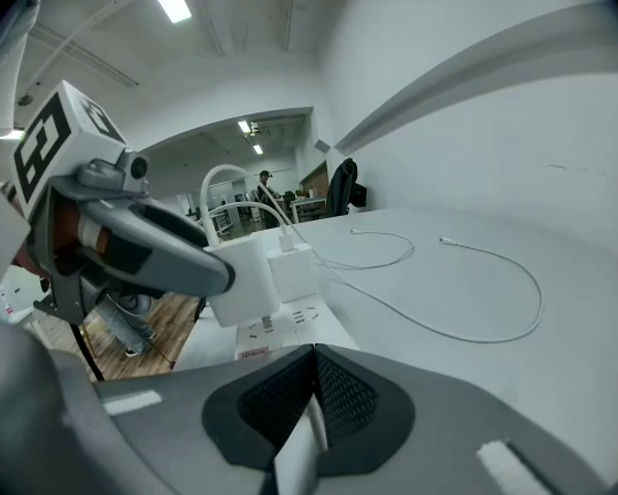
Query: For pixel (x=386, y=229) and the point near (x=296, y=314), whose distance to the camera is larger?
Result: pixel (x=386, y=229)
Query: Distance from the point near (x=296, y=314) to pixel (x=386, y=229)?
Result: 0.46 meters
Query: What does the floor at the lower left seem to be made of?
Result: Wood or wood-look planks
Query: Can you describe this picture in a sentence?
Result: A gripper's wide-angle camera looks over a white surface with white cables and white blocky objects on it, while another gripper reaches in from the left and a large room stretches out behind.
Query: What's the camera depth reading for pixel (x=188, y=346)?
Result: 0.15 meters
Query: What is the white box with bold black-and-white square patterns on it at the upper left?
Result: It looks like a cube of visual tracking markers mounted on the other gripper.
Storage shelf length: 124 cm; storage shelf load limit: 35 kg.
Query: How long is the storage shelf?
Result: The storage shelf is 124 cm long.
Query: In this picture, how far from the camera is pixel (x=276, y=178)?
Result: 5.21 meters
